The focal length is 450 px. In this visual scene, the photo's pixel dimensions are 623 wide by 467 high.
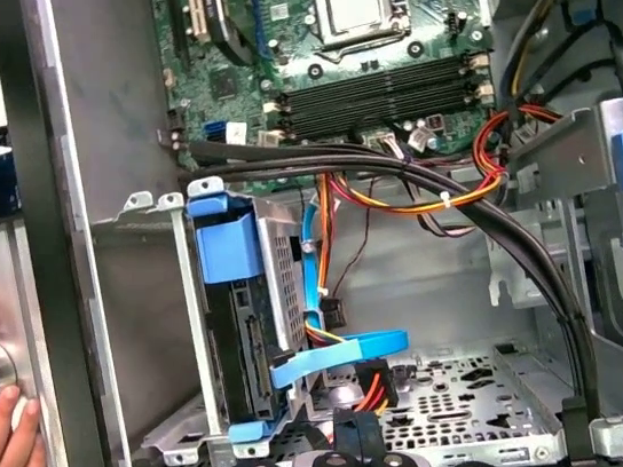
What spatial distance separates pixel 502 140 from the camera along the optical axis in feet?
1.01

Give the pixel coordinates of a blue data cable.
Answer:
(340, 354)

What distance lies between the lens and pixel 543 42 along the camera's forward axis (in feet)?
1.06

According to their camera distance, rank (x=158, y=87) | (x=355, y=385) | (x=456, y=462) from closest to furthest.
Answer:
1. (x=456, y=462)
2. (x=355, y=385)
3. (x=158, y=87)

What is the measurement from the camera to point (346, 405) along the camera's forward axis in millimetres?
272

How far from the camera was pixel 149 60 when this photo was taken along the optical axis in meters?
0.36

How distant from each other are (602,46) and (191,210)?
0.31 meters

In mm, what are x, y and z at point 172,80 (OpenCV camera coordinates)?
(-109, -120, 362)

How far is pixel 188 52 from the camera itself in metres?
0.36

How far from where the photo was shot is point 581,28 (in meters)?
0.29

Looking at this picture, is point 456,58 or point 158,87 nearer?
point 456,58

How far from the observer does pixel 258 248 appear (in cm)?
22.2

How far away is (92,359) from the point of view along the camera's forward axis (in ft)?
0.68

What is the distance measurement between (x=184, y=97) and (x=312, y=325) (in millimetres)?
213

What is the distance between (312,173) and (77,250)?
0.14m

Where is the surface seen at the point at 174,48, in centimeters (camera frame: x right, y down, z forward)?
(-10.6, -14.4, 36.0)

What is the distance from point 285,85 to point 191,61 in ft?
0.26
